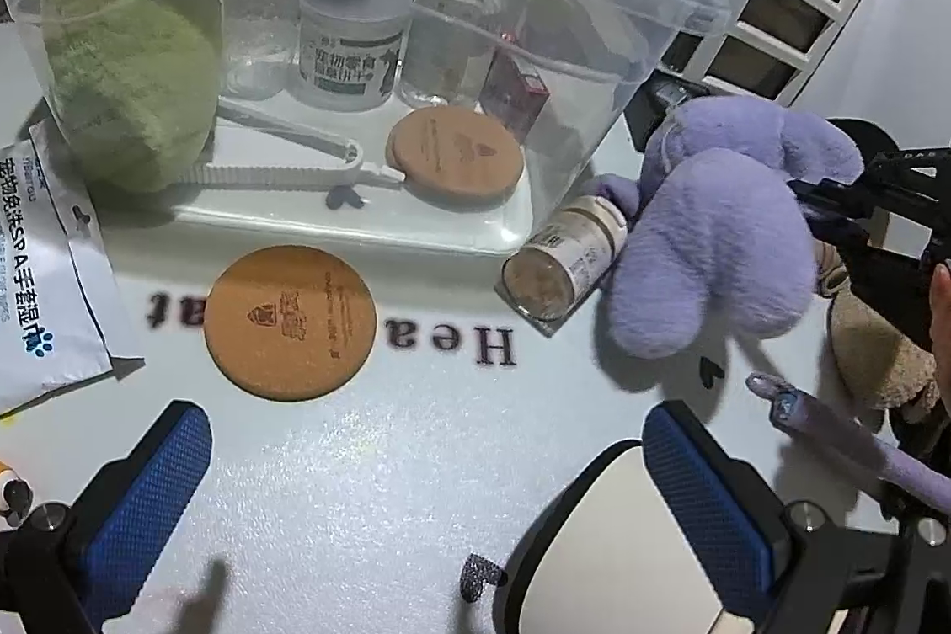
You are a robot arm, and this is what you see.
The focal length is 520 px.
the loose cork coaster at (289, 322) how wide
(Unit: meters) 0.097
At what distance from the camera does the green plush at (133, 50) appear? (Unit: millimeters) 215
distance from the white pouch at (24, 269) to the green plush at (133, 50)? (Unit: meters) 0.151
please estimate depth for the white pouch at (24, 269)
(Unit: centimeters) 24.6
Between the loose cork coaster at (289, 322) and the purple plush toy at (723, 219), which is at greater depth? loose cork coaster
